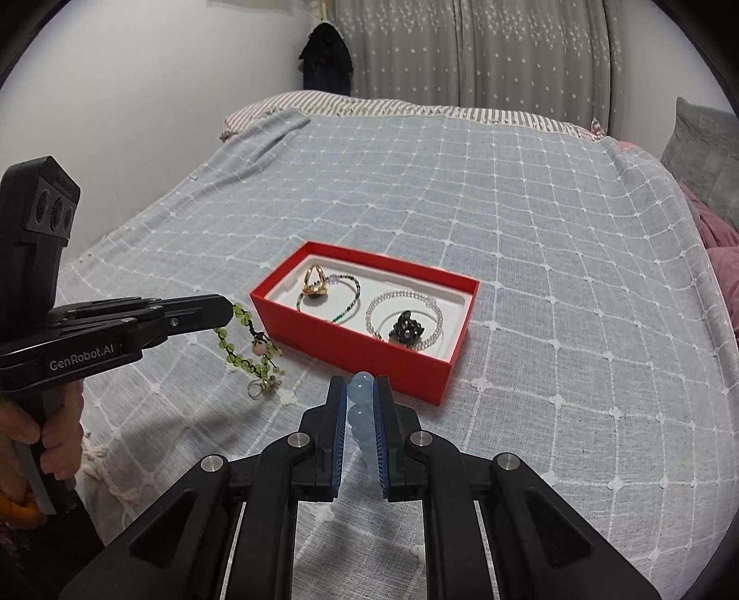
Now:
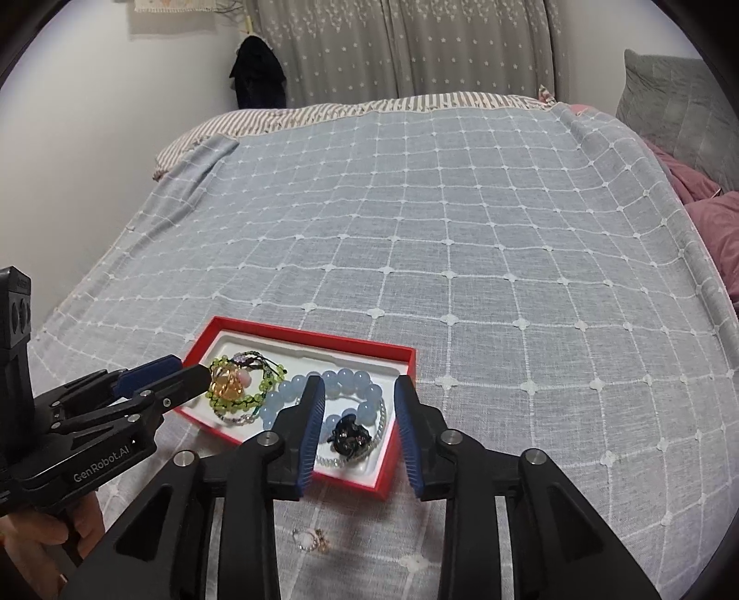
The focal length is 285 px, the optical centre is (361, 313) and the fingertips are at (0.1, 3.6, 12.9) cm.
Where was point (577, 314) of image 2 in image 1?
[596, 303]
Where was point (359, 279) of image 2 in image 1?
[424, 244]
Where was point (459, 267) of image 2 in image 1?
[505, 251]
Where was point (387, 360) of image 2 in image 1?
[455, 289]
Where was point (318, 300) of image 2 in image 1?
[390, 253]
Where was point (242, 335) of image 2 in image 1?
[330, 259]
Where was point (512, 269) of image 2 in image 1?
[548, 262]
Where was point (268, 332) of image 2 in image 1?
[358, 257]
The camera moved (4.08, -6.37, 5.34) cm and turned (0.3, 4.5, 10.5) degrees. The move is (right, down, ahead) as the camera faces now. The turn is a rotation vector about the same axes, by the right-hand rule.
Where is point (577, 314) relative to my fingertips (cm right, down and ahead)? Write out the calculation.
Match in image 1: (596, 303)
Lens distortion: too large to triangulate
Depth ≈ 23.9 cm
Right of the camera ≈ 23.0 cm
Down from the camera ≈ 0.1 cm
Offset = (right, down, depth) - fingertips = (23.0, 0.1, 23.9) - (0.1, 3.6, 12.9) = (22.9, -3.5, 11.0) cm
Is that point where the fingertips would close? no
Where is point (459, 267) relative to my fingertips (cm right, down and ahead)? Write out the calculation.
Match in image 1: (505, 251)
Lens distortion: too large to triangulate
Depth ≈ 32.0 cm
Right of the camera ≈ 11.6 cm
Down from the camera ≈ -5.4 cm
Offset = (right, down, depth) - fingertips = (11.6, -5.4, 32.0) - (0.1, 3.6, 12.9) = (11.5, -9.0, 19.1) cm
Is that point where the fingertips would close? no
